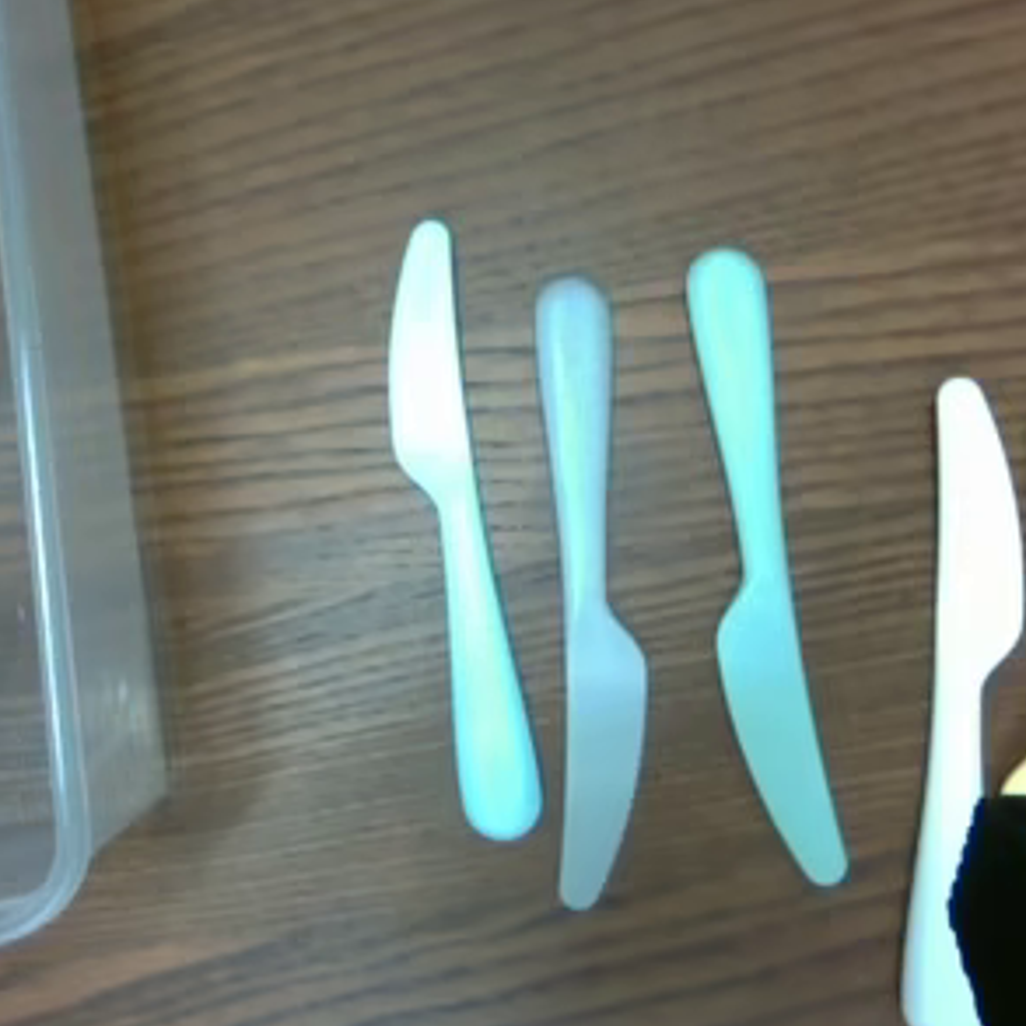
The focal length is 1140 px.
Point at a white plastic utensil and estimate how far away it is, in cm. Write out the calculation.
Position in the image: (607, 677)
Opposite edges: (582, 280), (608, 875)
Size in the image = sqrt((608 - 582)^2 + (875 - 280)^2) = 596 px
Real size ≈ 16.7 cm
Distance from the camera = focal length * real size / size in the image = 1140 * 16.7 / 596 = 31.9 cm
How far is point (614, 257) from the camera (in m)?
0.335
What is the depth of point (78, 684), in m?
0.243
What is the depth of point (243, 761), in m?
0.325
